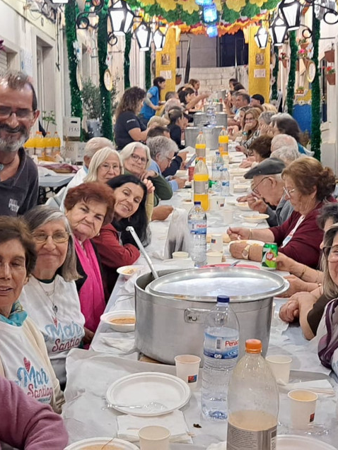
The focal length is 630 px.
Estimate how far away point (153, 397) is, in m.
1.793
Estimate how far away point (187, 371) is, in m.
1.862
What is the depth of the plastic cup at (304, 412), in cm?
163.4
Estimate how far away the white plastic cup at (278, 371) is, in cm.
189.7
